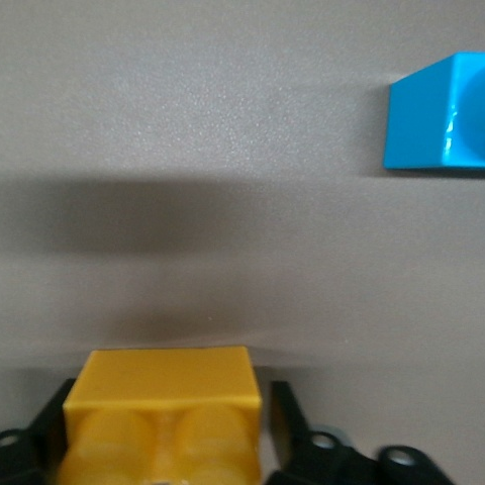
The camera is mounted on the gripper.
Horizontal move in the image needed to bring the blue brick at pixel (457, 112) to the yellow block at pixel (164, 418): left.
In this shot, the vertical image direction of the yellow block at pixel (164, 418) with respect to the blue brick at pixel (457, 112) is down.
